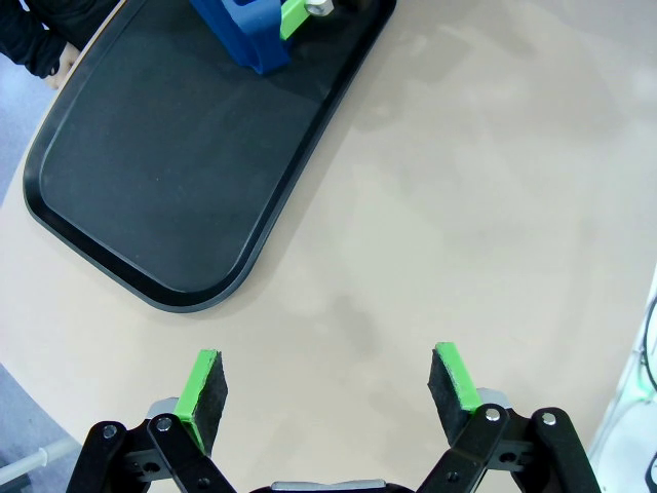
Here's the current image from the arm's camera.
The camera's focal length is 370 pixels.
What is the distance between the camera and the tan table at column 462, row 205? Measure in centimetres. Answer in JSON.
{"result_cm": 25.1}
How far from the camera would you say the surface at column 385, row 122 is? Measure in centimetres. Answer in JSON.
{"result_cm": 26.2}
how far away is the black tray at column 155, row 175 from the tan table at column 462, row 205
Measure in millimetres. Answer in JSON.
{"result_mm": 233}
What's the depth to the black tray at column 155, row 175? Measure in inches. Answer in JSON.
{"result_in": 10.5}
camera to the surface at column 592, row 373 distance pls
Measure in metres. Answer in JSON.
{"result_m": 0.229}
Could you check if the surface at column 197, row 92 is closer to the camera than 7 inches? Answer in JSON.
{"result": false}
